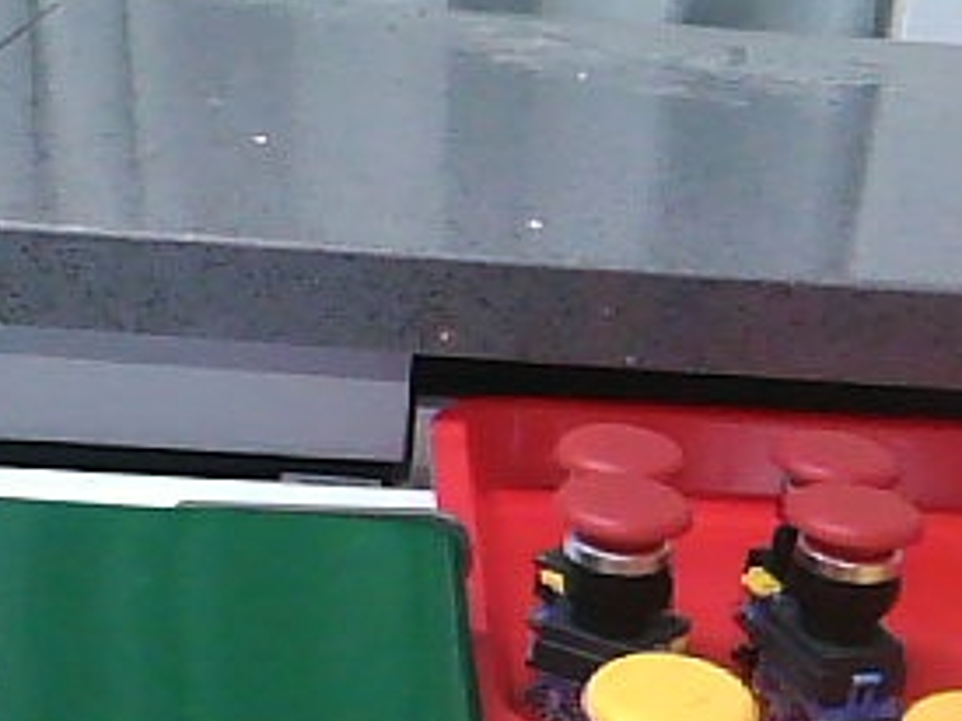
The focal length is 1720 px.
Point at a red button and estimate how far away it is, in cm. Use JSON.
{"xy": [617, 509], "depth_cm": 46.2}
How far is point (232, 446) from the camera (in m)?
0.653
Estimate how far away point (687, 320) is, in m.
0.622
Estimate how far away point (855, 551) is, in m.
0.463
